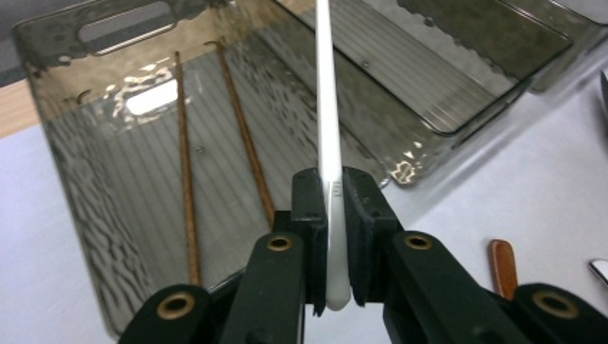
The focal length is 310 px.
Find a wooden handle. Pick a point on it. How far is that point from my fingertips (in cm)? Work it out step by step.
Where the fingertips would meet: at (330, 193), depth ≈ 11.4 cm
Wooden handle: at (499, 247), depth ≈ 22.4 cm
Ahead = object depth - fingertip depth = 22.4 - 11.4 = 11.0 cm
Right of the fingertips ≈ 13.2 cm
Down from the fingertips ≈ 4.7 cm
Distance = √(ahead² + right² + down²) = √(11.0² + 13.2² + 4.7²) = 17.8 cm
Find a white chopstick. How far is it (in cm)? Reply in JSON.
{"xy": [334, 220], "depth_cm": 9.7}
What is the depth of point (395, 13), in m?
0.35
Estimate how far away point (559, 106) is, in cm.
30.0
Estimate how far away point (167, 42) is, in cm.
31.4
